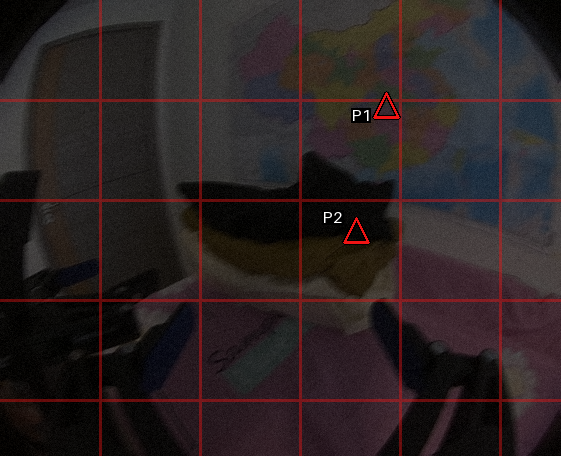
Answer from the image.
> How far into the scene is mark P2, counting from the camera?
10.4 inches
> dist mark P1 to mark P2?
11.0 inches
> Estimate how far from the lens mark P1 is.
12.8 inches
